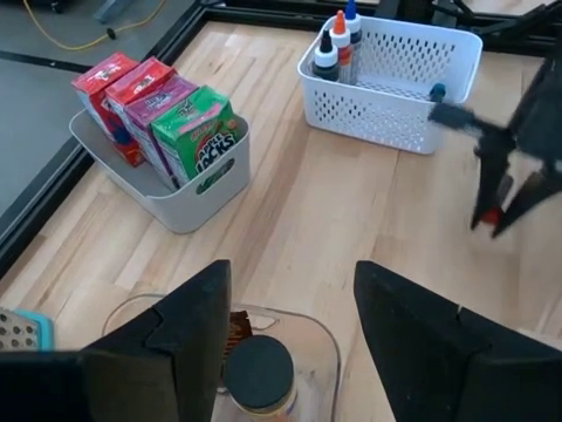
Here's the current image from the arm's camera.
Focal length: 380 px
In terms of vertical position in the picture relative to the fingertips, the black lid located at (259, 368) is further down.
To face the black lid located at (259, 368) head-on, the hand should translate 0.011 m to the left and 0.119 m down.
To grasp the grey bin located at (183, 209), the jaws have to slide left.
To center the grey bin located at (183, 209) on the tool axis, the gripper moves 0.094 m to the left and 0.078 m down.
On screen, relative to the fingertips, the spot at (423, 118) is higher.
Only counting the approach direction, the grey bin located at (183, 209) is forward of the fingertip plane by 0.286 m.
